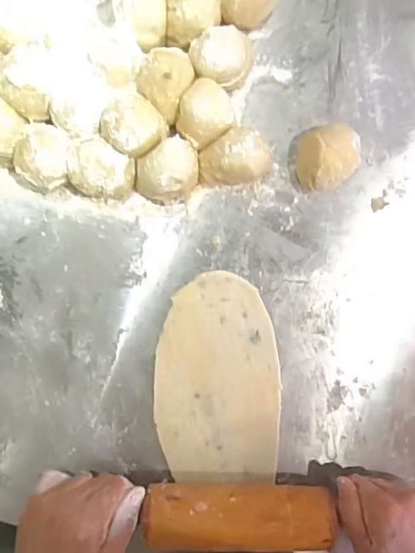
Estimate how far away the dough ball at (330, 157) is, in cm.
46.0
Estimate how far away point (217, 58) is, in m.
0.425
